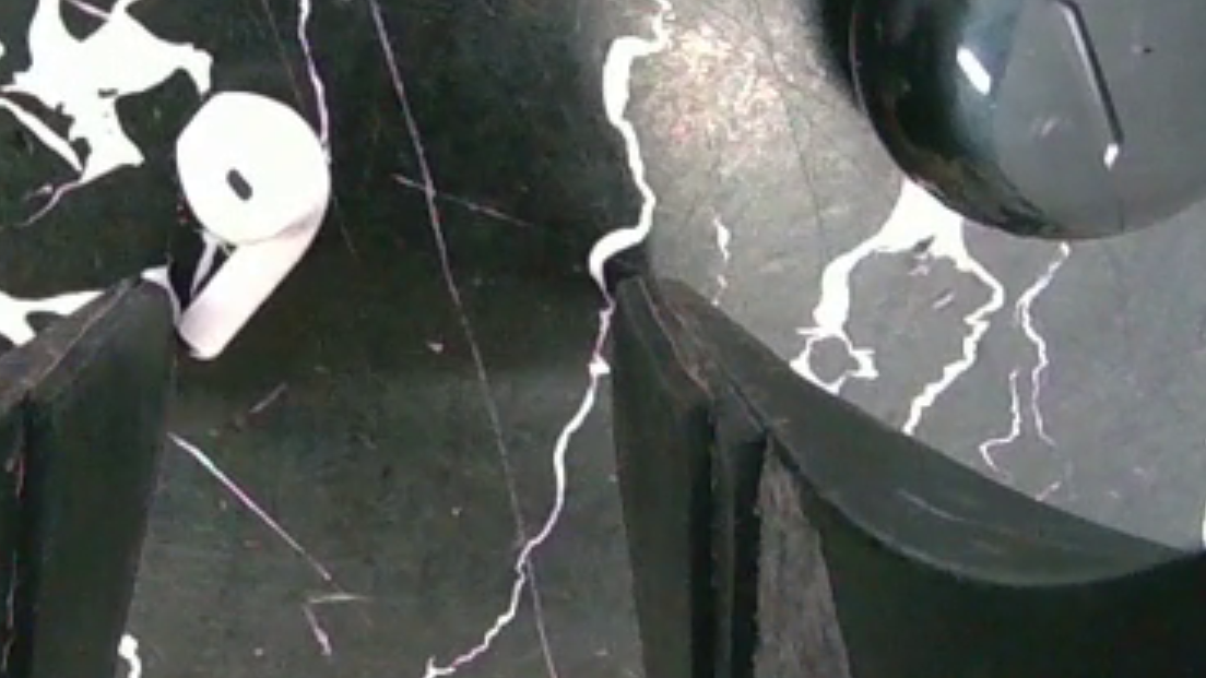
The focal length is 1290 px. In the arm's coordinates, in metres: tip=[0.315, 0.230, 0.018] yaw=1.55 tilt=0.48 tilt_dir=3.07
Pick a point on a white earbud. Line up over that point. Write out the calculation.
White earbud: pixel (250, 162)
Spot straight below the gripper: (391, 281)
Offset right in the picture ≈ -0.016 m
Offset up in the picture ≈ 0.017 m
Picture right, in the arm's axes = (cos(yaw), sin(yaw)) = (cos(1.55), sin(1.55)) = (0.021, 1.000)
Picture up, in the arm's axes = (-sin(yaw), cos(yaw)) = (-1.000, 0.021)
Move = offset right × picture right + offset up × picture up = -0.016 × (0.021, 1.000) + 0.017 × (-1.000, 0.021) = (-0.017, -0.016) m
Goal = tip + move = (0.315, 0.230) + (-0.017, -0.016) = (0.298, 0.214) m
Distance to move = √((-0.017)² + (-0.016)²) = 0.023 m
Lined up to begin with (within 0.02 m)? 0.023 ≥ 0.02, so no
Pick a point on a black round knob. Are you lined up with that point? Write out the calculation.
Black round knob: pixel (1096, 11)
Spot straight below the gripper: (391, 281)
Offset right in the picture ≈ 0.068 m
Offset up in the picture ≈ 0.039 m
Picture right, in the arm's axes = (cos(yaw), sin(yaw)) = (cos(1.55), sin(1.55)) = (0.021, 1.000)
Picture up, in the arm's axes = (-sin(yaw), cos(yaw)) = (-1.000, 0.021)
Move = offset right × picture right + offset up × picture up = 0.068 × (0.021, 1.000) + 0.039 × (-1.000, 0.021) = (-0.038, 0.069) m
Goal = tip + move = (0.315, 0.230) + (-0.038, 0.069) = (0.277, 0.299) m
Distance to move = √((-0.038)² + 0.069²) = 0.079 m
Lined up (within 0.02 m)? 0.079 ≥ 0.02, so no
